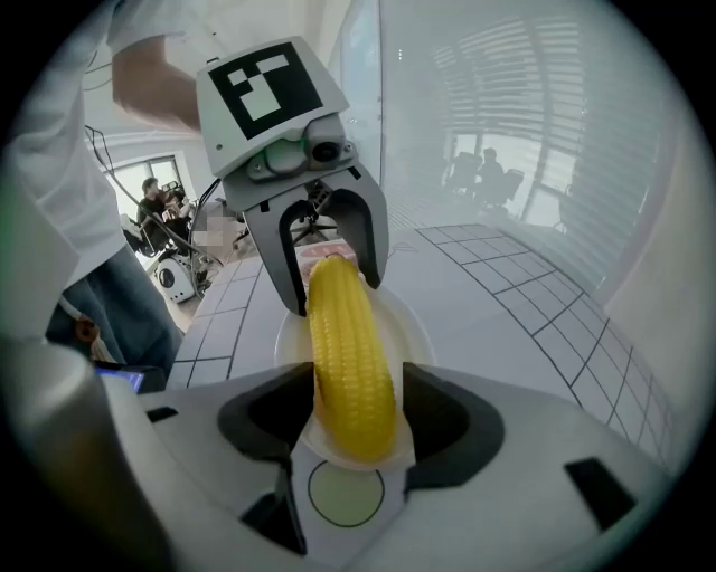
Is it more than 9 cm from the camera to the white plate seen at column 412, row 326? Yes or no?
yes
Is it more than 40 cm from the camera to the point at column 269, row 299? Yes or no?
no
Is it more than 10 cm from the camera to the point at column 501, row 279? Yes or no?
yes
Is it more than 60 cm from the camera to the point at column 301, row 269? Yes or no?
no
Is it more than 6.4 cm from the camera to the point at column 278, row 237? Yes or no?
yes
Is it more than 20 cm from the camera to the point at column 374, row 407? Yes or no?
no
